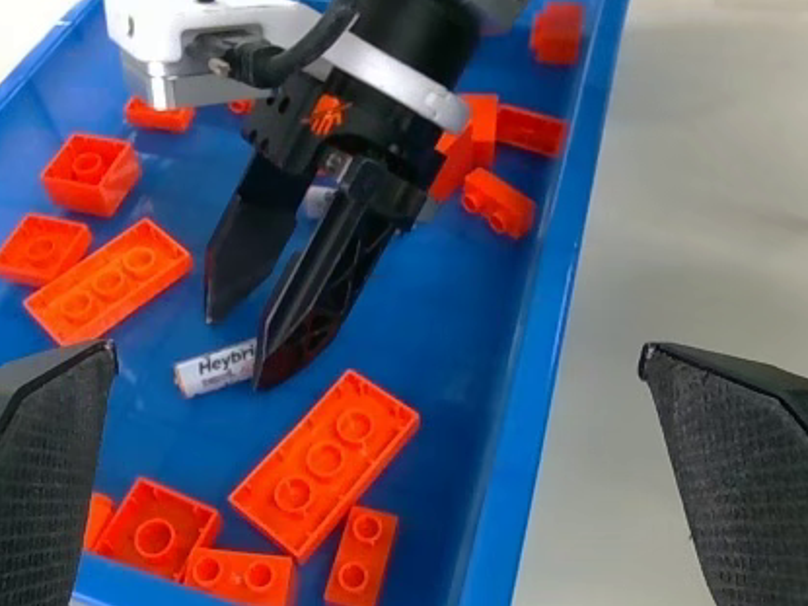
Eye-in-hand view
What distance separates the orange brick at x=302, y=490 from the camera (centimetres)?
23.0 centimetres
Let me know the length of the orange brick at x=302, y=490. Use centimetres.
5.8 centimetres
